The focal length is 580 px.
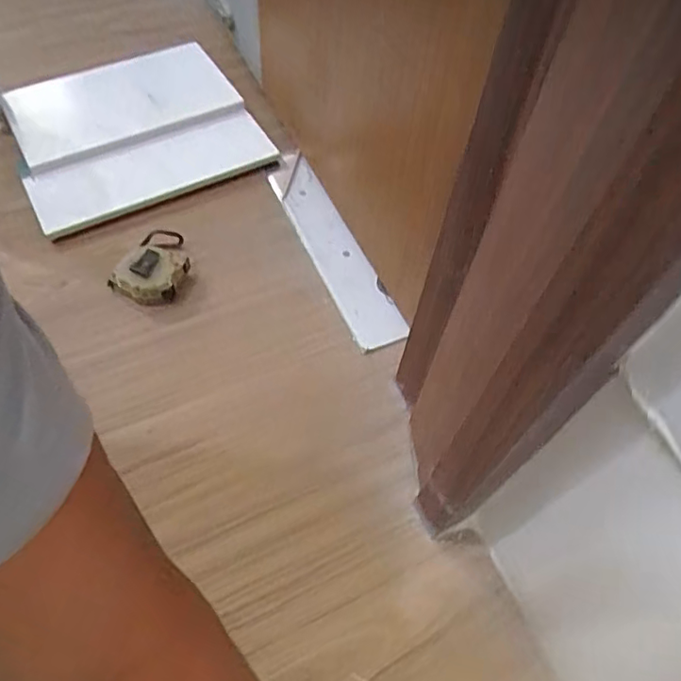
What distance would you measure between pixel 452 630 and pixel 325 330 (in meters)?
0.308

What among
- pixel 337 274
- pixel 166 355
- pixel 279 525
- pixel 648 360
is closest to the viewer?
pixel 648 360

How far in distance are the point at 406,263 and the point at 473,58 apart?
1.533ft

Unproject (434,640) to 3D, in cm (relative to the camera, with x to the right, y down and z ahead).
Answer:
(7.7, 24.5, 47.6)

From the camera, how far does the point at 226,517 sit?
52.0 cm

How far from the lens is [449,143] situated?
481mm

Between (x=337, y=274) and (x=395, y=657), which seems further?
(x=337, y=274)

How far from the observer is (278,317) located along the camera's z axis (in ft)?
2.071

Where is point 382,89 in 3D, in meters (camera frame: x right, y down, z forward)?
(0.036, -0.217, 0.502)

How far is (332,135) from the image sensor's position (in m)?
0.673

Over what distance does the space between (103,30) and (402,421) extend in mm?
888

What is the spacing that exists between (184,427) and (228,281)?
0.173 meters

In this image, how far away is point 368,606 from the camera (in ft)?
1.604

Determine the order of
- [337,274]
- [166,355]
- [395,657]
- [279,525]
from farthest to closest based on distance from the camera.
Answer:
1. [337,274]
2. [166,355]
3. [279,525]
4. [395,657]

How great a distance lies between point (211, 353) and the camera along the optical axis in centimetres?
60.7

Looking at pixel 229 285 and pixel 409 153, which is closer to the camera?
pixel 409 153

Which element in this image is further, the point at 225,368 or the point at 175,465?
the point at 225,368

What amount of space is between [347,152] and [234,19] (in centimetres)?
28.1

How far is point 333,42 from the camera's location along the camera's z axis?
0.550 metres

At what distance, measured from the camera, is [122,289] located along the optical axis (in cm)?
61.2

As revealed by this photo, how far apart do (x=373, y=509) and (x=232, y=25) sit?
66.2 cm

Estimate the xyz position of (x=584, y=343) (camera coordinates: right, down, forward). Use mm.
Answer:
(100, 1, 240)

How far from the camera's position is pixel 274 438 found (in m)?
0.569
